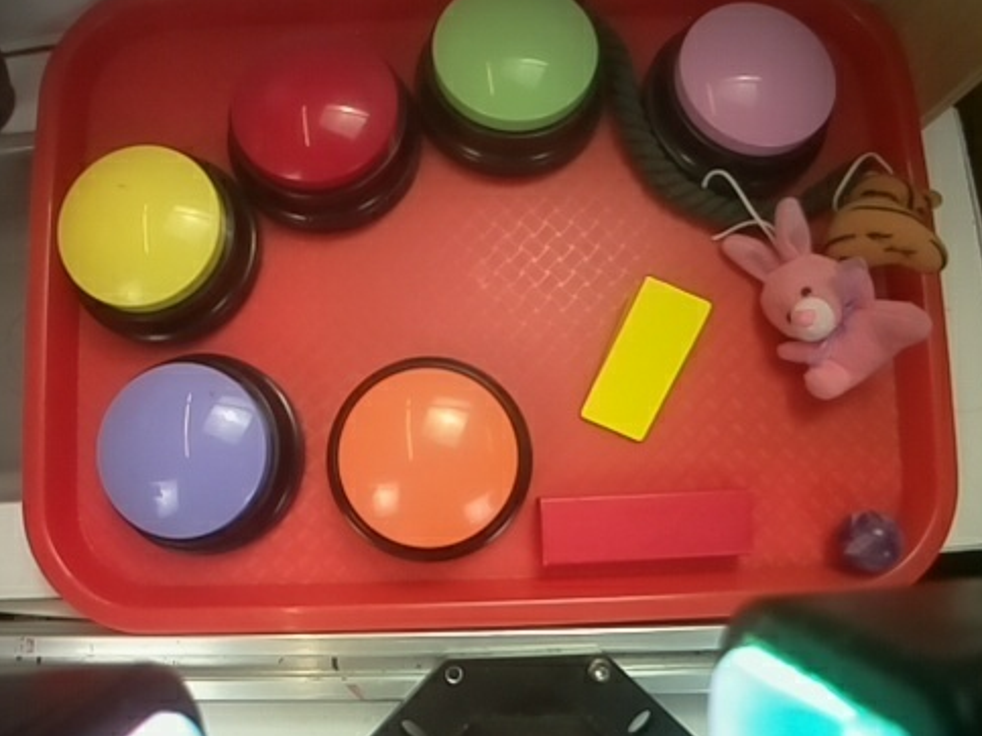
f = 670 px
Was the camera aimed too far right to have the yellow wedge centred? no
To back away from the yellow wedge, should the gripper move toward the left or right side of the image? left
